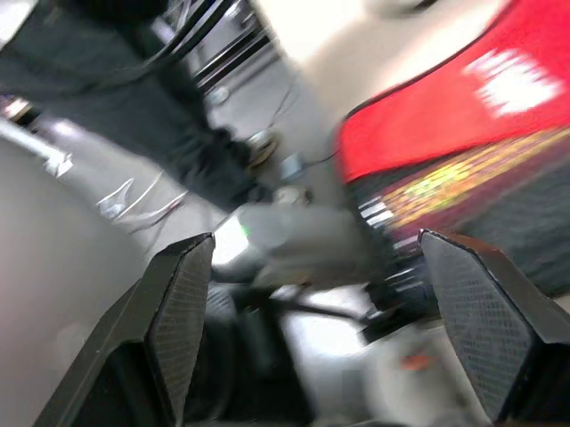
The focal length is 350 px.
Depth estimate for point x=354, y=210, please.
(a) 74.3 centimetres
(b) 37.5 centimetres
(c) 19.0 centimetres
(d) 147.2 centimetres
(c)
the camera and point x=505, y=304 less than 15 centimetres apart?
(a) No
(b) Yes
(b)
Is point x=458, y=306 more than 4 centimetres from where the picture was taken?
(a) Yes
(b) No
(a)
What's the camera depth reading for point x=442, y=187?
(a) 44.0 centimetres
(b) 16.6 centimetres
(c) 71.7 centimetres
(d) 27.0 centimetres
(b)
Please give distance of point x=416, y=93 from point x=458, y=306.
(a) 7.1 centimetres
(b) 14.1 centimetres
(b)
Tell me the distance from the viewpoint to point x=139, y=287.
(a) 7.1 centimetres
(b) 3.6 centimetres
(a)
Report the depth value at point x=416, y=93.
(a) 34.0 centimetres
(b) 19.1 centimetres
(c) 60.5 centimetres
(d) 10.7 centimetres
(b)
Distance of point x=533, y=318 from the lens?
(a) 12.0 centimetres
(b) 23.1 centimetres
(c) 6.2 centimetres
(c)
